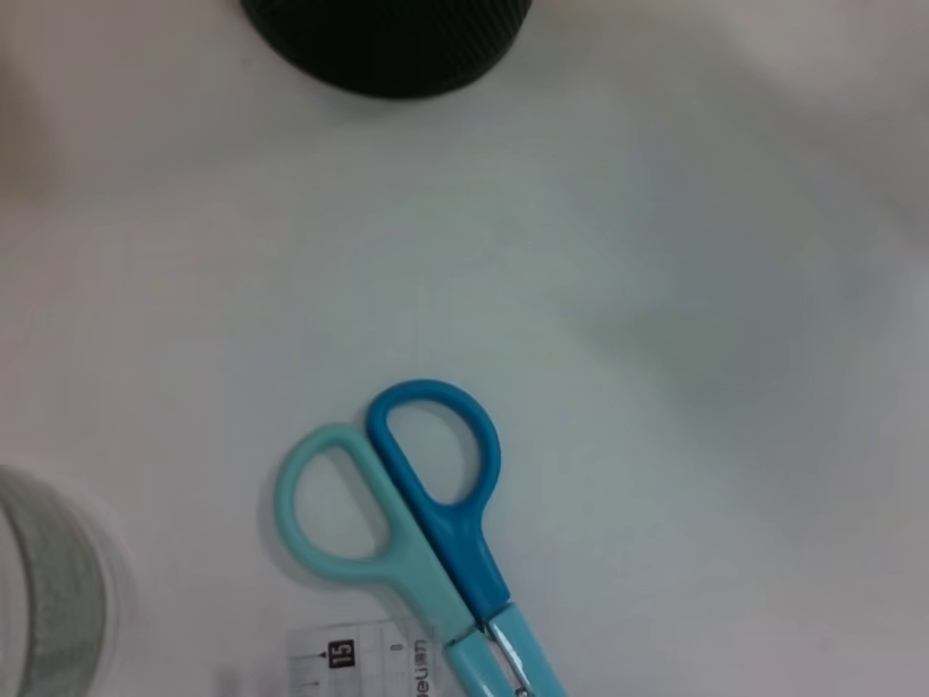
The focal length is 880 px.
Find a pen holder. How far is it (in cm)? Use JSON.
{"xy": [398, 50], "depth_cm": 21.0}
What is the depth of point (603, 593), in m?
0.20
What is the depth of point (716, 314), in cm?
23.0
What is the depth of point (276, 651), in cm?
18.7
